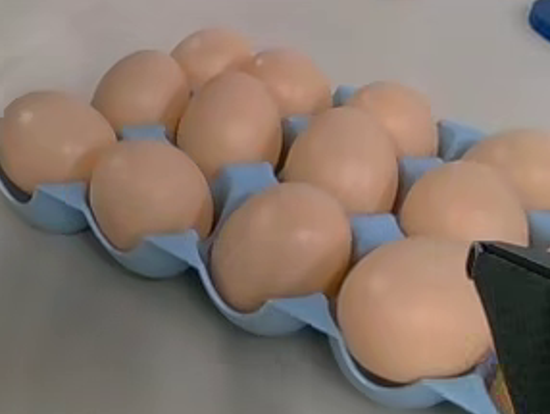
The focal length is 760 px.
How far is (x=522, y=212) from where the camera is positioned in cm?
26.5

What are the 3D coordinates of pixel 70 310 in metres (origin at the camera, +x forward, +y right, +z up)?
(0.251, -0.069, -0.035)

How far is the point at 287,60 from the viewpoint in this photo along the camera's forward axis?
12.70 inches

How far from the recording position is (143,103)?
29.9 centimetres

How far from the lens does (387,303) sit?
0.689 feet

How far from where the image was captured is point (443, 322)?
20.8 cm

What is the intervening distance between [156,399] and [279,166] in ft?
0.358

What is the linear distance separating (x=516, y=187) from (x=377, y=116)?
0.057 metres

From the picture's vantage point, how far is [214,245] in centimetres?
24.1

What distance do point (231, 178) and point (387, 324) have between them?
0.083m

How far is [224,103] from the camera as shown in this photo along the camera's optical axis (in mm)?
289

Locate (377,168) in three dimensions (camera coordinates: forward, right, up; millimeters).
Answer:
(271, 35, 13)

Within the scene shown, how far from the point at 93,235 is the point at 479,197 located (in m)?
0.139

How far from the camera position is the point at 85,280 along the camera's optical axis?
265mm

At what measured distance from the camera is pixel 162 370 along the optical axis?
9.28 inches

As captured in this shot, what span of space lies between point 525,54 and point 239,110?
277 mm

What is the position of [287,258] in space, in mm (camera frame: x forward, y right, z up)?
(228, 3, -15)

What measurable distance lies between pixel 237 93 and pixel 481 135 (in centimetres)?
10.1
